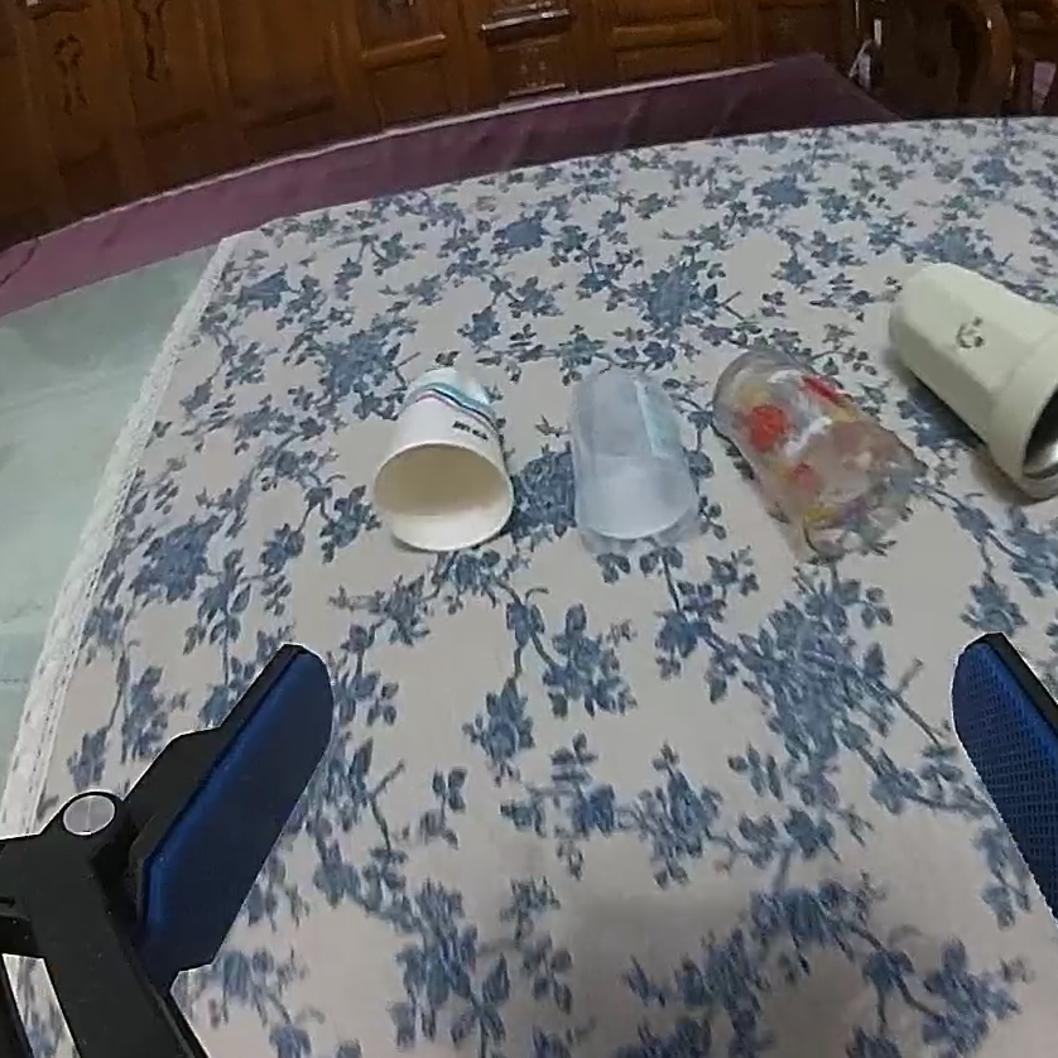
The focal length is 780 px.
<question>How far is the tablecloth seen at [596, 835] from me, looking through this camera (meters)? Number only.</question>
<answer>0.277</answer>
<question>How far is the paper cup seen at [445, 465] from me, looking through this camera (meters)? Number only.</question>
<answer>0.370</answer>
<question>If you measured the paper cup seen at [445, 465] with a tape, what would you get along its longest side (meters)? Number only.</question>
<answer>0.093</answer>
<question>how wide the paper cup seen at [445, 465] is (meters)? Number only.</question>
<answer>0.066</answer>
